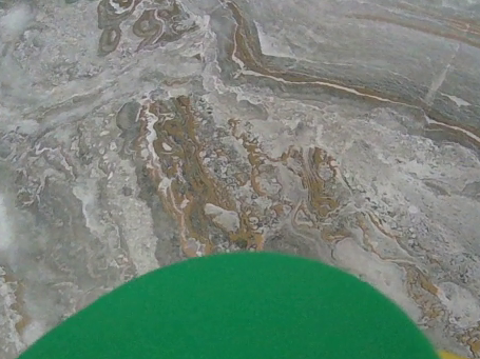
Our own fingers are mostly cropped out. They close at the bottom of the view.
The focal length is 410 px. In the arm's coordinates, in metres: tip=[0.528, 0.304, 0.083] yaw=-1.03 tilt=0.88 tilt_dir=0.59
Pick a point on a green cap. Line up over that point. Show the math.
Green cap: at (244, 351)
Spot straight below the gripper: (244, 354)
Error right in the image ≈ 0.002 m
Error up in the image ≈ -0.004 m
Image right, in the arm's axes = (cos(yaw), sin(yaw)) = (cos(-1.03), sin(-1.03)) = (0.515, -0.857)
Image up, in the arm's axes = (-sin(yaw), cos(yaw)) = (0.857, 0.515)
Move = error right · image right + error up · image up = 0.002 · (0.515, -0.857) + (-0.004) · (0.857, 0.515) = (-0.002, -0.004) m
Target = tip + move = (0.528, 0.304) + (-0.002, -0.004) = (0.526, 0.300) m
Length of the move = √((-0.002)² + (-0.004)²) = 0.004 m
Already lined up (within 0.02 m)? 0.004 < 0.02, so yes
